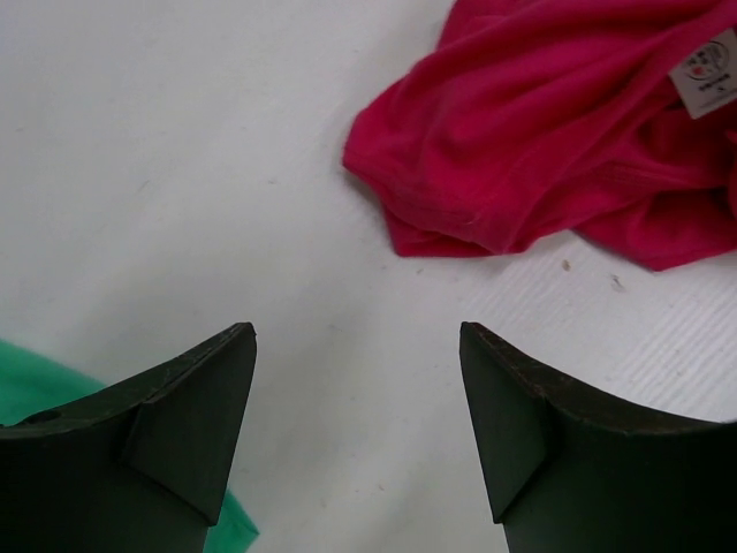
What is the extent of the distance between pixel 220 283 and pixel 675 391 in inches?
9.85

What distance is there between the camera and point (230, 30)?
28.6 centimetres

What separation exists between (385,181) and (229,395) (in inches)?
5.67

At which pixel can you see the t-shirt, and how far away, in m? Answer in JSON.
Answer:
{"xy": [553, 150], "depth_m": 0.202}

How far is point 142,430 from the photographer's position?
3.13 inches

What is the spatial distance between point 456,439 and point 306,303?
108mm

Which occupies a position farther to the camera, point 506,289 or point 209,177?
point 209,177

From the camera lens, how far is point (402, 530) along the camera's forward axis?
230 mm

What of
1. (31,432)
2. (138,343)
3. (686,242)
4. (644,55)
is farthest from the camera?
(138,343)

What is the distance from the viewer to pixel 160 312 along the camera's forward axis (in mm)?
261

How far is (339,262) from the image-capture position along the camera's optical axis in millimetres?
255

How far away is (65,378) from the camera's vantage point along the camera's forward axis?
25.3 centimetres

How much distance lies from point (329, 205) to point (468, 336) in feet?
0.479

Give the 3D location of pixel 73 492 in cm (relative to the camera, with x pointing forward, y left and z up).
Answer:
(6.2, 4.1, -2.9)

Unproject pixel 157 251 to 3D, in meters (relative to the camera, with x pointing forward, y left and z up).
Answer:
(0.267, 0.128, 0.019)

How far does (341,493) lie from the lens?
0.235 meters

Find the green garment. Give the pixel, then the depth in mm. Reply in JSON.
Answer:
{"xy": [23, 379], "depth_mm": 252}

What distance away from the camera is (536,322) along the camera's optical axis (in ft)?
0.785

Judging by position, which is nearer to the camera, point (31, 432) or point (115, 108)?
point (31, 432)
